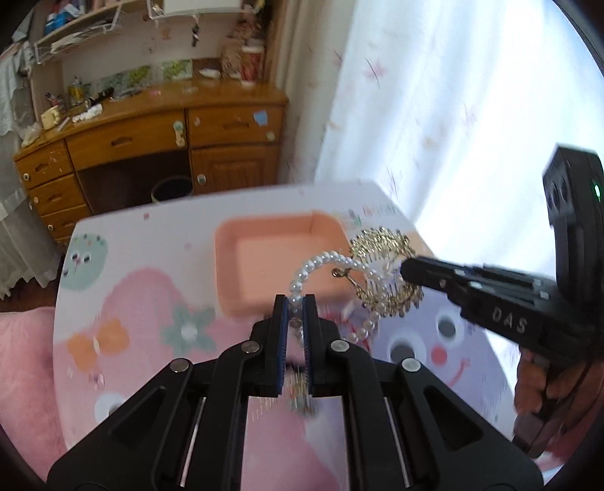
Measured from the camera, the surface at (411,181) is seventeen inches away.
The 3D distance between the surface at (377,252) and the surface at (350,230) comes to ten inches.
With the surface at (377,252) set to zero depth, the surface at (228,211) sits at nine inches.
The depth of the surface at (167,207) is fifteen inches.
Of the surface at (298,126) and the surface at (130,310), the one farther from the camera is the surface at (298,126).
